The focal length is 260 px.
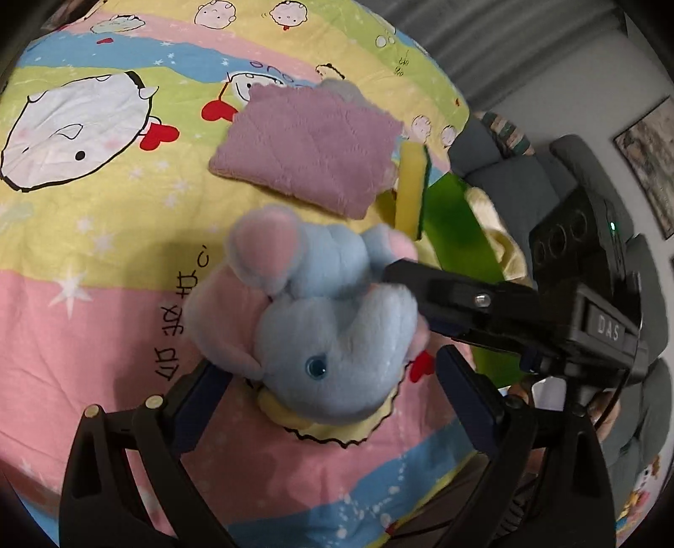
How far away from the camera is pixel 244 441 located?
3.87 inches

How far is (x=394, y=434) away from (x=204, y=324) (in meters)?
0.143

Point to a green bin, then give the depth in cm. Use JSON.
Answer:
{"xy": [455, 219], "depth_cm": 28.8}

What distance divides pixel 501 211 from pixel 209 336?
36.80 inches

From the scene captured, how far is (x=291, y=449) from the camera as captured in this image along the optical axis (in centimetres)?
10.8

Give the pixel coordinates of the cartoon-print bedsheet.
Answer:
(105,261)

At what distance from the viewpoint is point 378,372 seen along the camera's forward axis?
3.37 inches

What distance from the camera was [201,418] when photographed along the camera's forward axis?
0.073 m

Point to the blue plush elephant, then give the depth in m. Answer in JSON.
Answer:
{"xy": [324, 321], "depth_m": 0.093}

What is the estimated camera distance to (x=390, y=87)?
49.2cm

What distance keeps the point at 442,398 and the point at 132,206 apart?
0.900 ft

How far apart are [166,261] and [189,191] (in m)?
0.054

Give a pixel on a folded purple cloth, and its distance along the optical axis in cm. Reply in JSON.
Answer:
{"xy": [308, 152], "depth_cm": 16.9}

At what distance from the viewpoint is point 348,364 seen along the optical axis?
0.086 m

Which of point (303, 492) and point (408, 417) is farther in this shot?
point (408, 417)

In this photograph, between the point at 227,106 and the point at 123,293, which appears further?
the point at 227,106

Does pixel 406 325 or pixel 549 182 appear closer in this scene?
pixel 406 325

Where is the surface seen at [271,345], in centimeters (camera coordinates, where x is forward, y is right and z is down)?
(9.2, -2.5, 2.6)

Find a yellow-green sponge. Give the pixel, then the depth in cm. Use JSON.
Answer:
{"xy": [411, 190], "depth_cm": 22.2}

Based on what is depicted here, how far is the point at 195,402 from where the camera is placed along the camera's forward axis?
72 mm

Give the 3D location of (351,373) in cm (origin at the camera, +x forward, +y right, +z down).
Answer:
(8.6, 0.5, 3.4)

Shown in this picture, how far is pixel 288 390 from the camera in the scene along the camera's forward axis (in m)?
0.091
